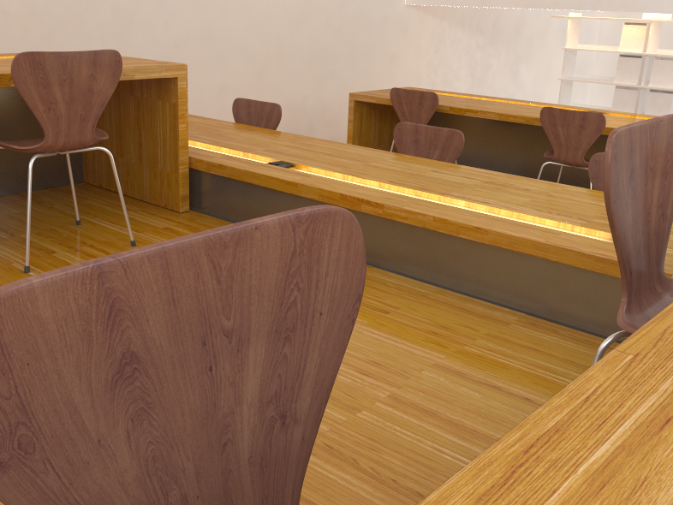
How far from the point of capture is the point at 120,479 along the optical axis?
21.1 inches

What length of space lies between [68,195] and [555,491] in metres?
3.21

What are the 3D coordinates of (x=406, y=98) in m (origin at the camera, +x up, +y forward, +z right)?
(1.04, 5.09, 0.47)

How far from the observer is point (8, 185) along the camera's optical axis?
3.28 meters

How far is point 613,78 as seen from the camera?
8.38 m

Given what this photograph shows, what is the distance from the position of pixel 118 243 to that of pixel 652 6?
18.3ft

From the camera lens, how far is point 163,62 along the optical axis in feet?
9.91

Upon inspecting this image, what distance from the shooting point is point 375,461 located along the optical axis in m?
1.51

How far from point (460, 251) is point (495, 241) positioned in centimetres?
14

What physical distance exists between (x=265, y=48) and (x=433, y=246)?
15.5 ft

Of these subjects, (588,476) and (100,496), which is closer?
(588,476)

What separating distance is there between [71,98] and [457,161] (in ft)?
13.0

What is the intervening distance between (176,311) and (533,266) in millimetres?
1800

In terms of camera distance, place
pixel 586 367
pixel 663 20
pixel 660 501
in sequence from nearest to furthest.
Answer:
pixel 660 501
pixel 586 367
pixel 663 20

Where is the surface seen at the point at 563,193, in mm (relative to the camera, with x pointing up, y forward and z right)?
(211, 2751, 815)

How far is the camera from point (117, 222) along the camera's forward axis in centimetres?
297

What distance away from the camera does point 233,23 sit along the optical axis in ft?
20.8

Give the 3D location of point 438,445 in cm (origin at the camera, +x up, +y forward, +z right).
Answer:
(-40, 158, 21)

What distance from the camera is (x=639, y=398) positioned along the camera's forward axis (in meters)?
0.55

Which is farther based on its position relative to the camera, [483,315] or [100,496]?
[483,315]

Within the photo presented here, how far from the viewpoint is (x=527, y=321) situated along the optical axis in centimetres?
222

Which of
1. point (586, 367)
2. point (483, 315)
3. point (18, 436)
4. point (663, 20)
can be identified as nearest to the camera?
point (18, 436)

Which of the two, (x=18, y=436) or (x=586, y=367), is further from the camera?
(x=586, y=367)
